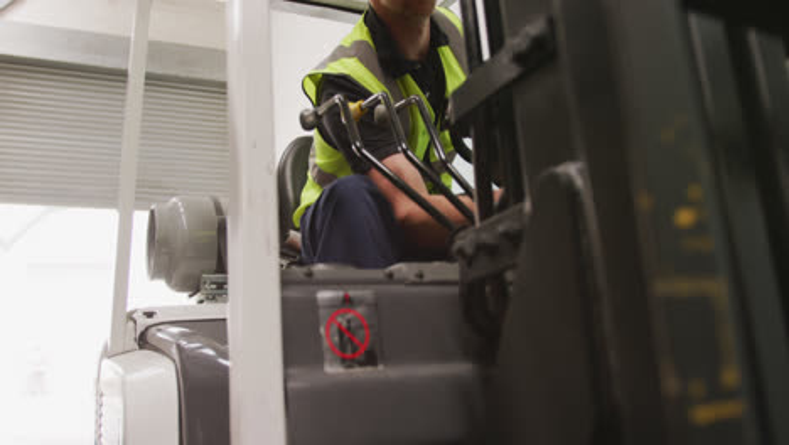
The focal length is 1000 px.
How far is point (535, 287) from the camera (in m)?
1.718
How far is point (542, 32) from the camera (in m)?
1.751
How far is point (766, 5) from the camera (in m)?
1.733
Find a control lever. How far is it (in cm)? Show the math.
Location: (363, 154)
Endpoints: (322, 103), (454, 230)
Size in the image = sqrt((454 - 322)^2 + (230 - 103)^2) = 183 px
Physical size ≈ 46.7 cm
Distance from the camera = focal length * physical size / size in the image = 1000 * 46.7 / 183 = 255.2 cm
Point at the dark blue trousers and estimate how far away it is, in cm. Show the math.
Location: (351, 226)
Endpoints: (302, 216), (403, 238)
Size in the image = sqrt((403 - 302)^2 + (238 - 216)^2) = 103 px
Physical size ≈ 26.4 cm
Distance from the camera = focal length * physical size / size in the image = 1000 * 26.4 / 103 = 256.3 cm
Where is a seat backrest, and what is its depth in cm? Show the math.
Location: (292, 179)
Endpoints: (282, 238), (300, 137)
Size in the image = sqrt((300 - 282)^2 + (238 - 137)^2) = 103 px
Physical size ≈ 36.4 cm
Distance from the camera = focal length * physical size / size in the image = 1000 * 36.4 / 103 = 353.4 cm
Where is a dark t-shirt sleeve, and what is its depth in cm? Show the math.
Location: (364, 125)
Endpoints: (324, 76), (378, 159)
Size in the image = sqrt((378 - 324)^2 + (159 - 76)^2) = 99 px
Physical size ≈ 27.7 cm
Distance from the camera = focal length * physical size / size in the image = 1000 * 27.7 / 99 = 279.8 cm
